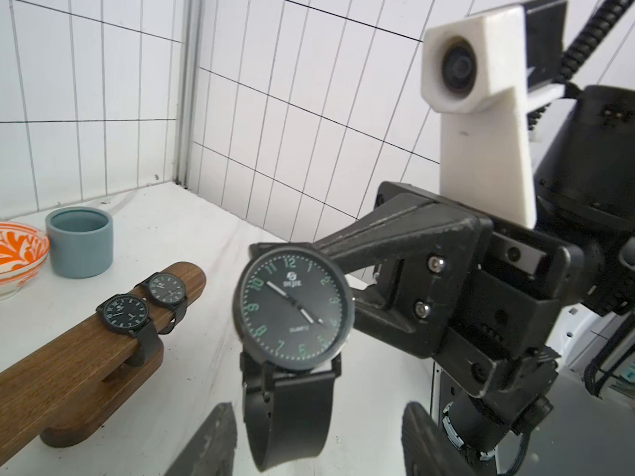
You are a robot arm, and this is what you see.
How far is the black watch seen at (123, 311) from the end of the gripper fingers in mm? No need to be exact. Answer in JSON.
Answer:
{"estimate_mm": 272}
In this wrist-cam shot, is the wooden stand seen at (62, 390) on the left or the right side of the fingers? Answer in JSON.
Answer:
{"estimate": "left"}
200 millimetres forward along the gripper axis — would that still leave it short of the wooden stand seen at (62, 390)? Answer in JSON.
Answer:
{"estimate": false}
